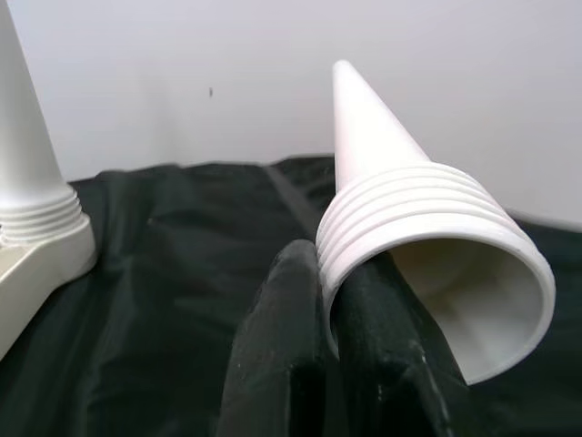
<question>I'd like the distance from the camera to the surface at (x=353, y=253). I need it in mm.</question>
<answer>Around 69 mm</answer>
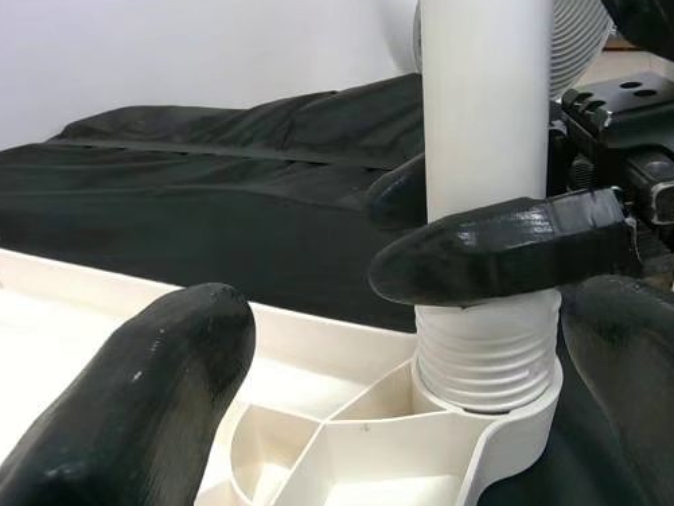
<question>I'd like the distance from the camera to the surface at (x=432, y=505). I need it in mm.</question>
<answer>Around 187 mm</answer>
